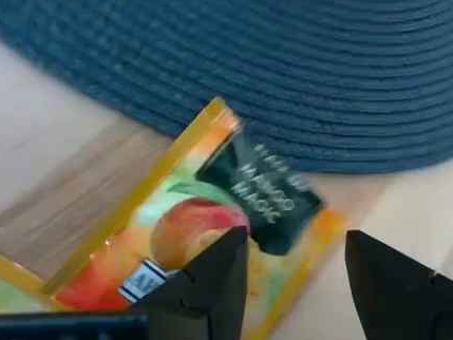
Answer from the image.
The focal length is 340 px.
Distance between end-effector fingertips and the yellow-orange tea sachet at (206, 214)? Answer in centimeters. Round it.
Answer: 3
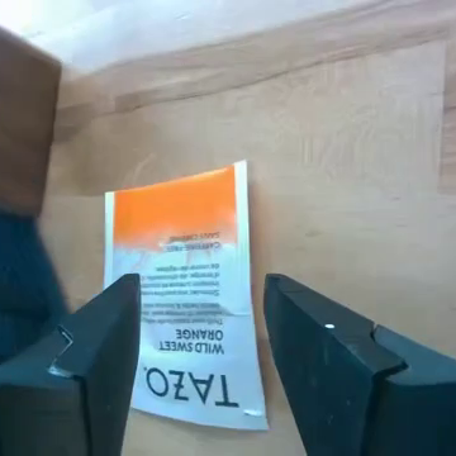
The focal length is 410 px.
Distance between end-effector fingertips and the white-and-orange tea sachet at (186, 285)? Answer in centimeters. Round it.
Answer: 3
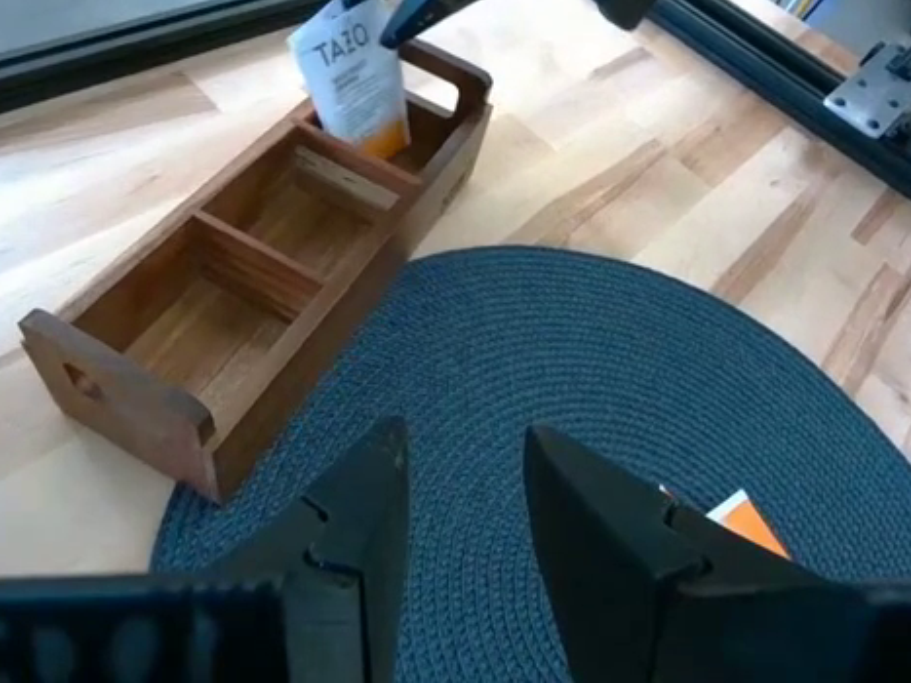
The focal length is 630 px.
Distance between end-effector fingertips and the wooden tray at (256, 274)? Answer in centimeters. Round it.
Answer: 19
